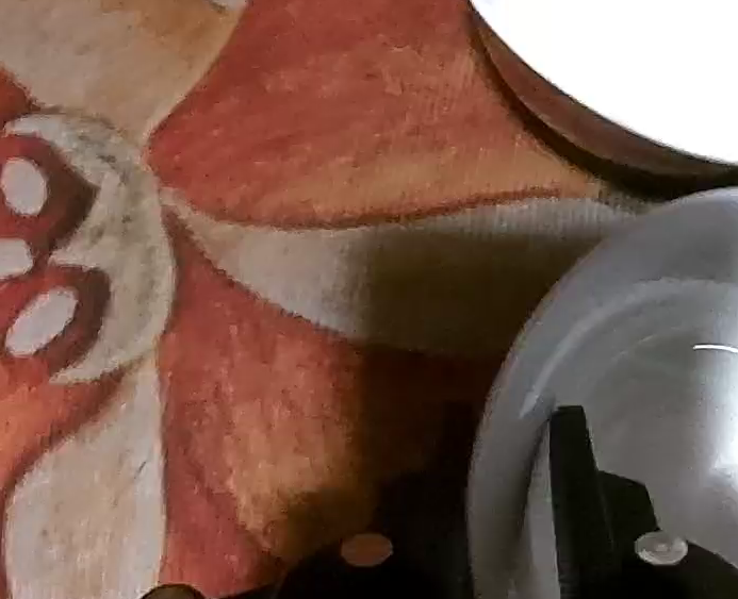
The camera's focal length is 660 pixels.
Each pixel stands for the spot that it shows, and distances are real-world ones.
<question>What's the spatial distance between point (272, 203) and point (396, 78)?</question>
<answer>They're about 45 mm apart.</answer>
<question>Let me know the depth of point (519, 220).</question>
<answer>Approximately 152 mm.</answer>
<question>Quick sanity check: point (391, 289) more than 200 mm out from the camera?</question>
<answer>no</answer>
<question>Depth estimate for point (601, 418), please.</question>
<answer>About 128 mm from the camera.</answer>
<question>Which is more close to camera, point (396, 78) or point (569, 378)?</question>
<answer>Point (569, 378) is closer to the camera.</answer>
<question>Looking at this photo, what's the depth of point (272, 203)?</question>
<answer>Somewhere near 153 mm.</answer>
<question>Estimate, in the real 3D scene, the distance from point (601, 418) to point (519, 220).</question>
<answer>Looks like 51 mm.</answer>
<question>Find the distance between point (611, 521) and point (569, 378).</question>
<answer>Somewhere around 38 mm.</answer>
